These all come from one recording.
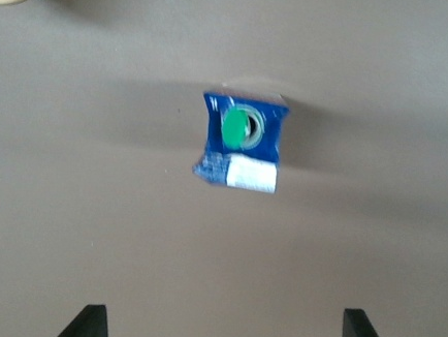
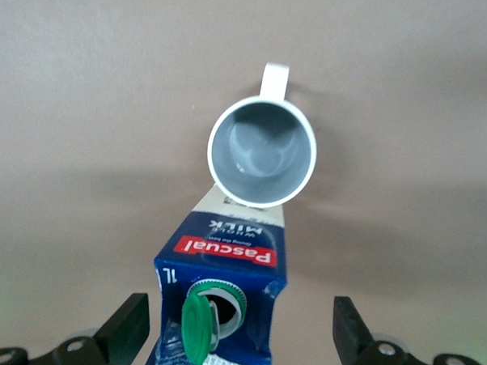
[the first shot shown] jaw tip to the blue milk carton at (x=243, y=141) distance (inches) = 7
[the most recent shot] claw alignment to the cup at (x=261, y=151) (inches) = 0 to the right, 4 up
